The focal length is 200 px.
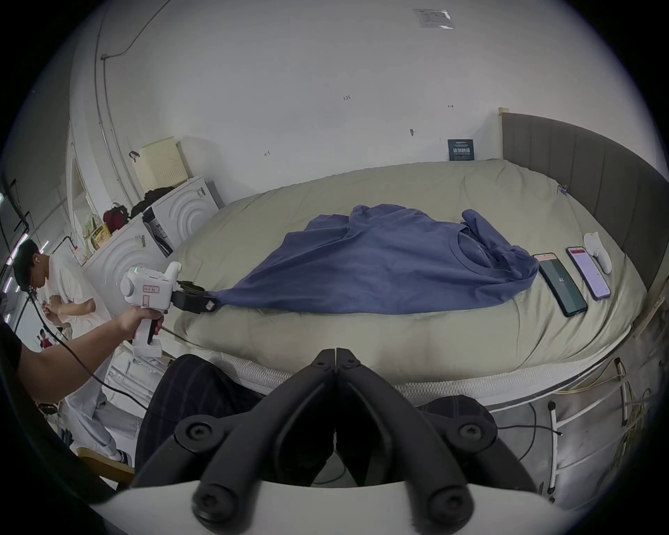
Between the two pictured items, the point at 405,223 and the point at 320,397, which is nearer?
the point at 320,397

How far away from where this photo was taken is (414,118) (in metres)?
0.892

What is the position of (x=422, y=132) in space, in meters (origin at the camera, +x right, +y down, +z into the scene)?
(0.527, -0.813, 0.937)

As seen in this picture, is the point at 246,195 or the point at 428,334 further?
the point at 246,195

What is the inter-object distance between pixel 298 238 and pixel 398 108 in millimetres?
1034

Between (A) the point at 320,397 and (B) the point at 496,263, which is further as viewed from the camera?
(B) the point at 496,263

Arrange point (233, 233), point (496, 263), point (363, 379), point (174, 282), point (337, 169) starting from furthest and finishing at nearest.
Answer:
point (337, 169)
point (233, 233)
point (174, 282)
point (496, 263)
point (363, 379)

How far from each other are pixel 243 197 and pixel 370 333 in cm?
162.6

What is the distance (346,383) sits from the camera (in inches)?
3.02

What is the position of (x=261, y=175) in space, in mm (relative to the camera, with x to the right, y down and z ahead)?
(-562, -705, 1346)

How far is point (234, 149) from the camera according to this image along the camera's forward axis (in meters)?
1.229

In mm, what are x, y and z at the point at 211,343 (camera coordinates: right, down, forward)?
(-271, 167, 363)

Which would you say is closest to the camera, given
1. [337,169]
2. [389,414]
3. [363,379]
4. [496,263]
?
[389,414]

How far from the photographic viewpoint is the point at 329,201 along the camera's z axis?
76.5 centimetres

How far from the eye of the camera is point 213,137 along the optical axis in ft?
3.835

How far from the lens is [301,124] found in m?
1.052

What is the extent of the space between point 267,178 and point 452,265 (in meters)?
1.436

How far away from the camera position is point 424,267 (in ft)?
1.096

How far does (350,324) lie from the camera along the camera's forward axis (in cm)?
31.4

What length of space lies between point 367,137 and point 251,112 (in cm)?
83.1

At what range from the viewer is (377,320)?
12.07 inches

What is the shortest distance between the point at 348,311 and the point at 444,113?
126.5 cm

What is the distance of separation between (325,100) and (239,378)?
1381mm
